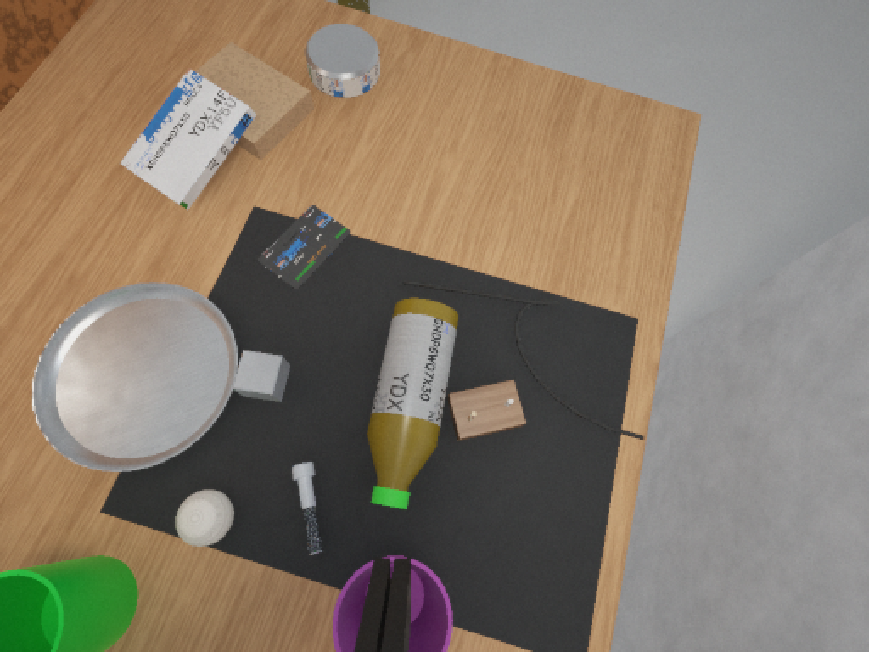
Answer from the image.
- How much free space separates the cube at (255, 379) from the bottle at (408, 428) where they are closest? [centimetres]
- 9 centimeters
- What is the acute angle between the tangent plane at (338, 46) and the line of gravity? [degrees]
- 90°
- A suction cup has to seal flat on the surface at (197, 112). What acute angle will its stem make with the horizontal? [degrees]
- 74°
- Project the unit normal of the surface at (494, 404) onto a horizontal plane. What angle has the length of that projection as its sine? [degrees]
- 0°
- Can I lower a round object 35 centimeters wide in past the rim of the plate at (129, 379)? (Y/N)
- N
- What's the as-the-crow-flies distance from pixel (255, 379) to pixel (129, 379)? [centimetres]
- 13 centimeters
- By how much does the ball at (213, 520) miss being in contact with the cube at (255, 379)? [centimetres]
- 8 centimeters
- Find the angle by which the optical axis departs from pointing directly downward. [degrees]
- 20°
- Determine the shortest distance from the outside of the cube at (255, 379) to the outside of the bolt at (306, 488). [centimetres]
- 6 centimeters
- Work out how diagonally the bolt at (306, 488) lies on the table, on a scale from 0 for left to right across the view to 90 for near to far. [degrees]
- 76°
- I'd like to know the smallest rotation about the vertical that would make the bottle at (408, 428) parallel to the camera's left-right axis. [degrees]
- 80°
